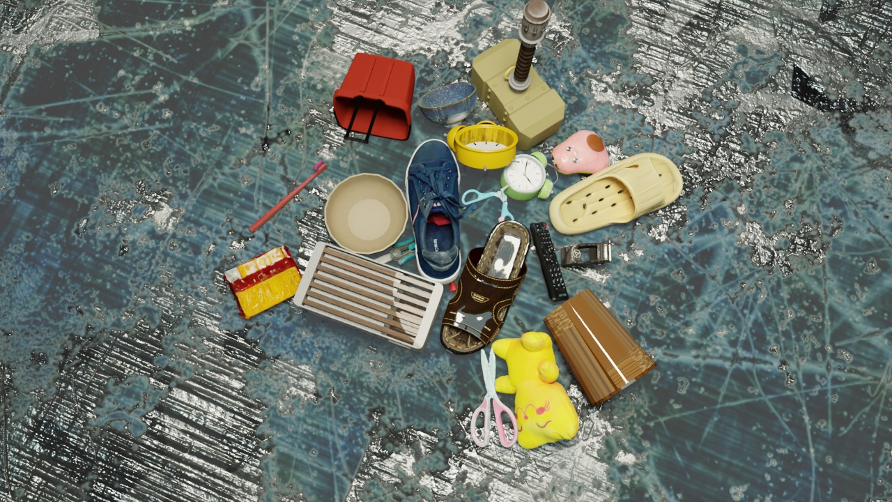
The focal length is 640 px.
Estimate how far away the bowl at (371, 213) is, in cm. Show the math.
Edge pixels: (324, 213), (408, 213)
True size across the line of sight ≈ 15.4 cm
Apparent size = 408 - 324 = 84 px
Depth = focal length * true size / apparent size = 640 * 15.4 / 84 = 117.3 cm
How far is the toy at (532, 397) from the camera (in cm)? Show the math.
Edge pixels: (514, 338), (550, 442)
True size across the line of sight ≈ 19.1 cm
Apparent size = sqrt((550 - 514)^2 + (442 - 338)^2) = 110 px
Depth = focal length * true size / apparent size = 640 * 19.1 / 110 = 111.1 cm
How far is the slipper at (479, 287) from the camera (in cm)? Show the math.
Edge pixels: (513, 220), (458, 353)
True size across the line of sight ≈ 25.7 cm
Apparent size = sqrt((513 - 458)^2 + (353 - 220)^2) = 144 px
Depth = focal length * true size / apparent size = 640 * 25.7 / 144 = 114.2 cm
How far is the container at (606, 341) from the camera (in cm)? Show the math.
Edge pixels: (568, 299), (626, 387)
True size across the line of sight ≈ 18.1 cm
Apparent size = sqrt((626 - 568)^2 + (387 - 299)^2) = 105 px
Depth = focal length * true size / apparent size = 640 * 18.1 / 105 = 110.3 cm
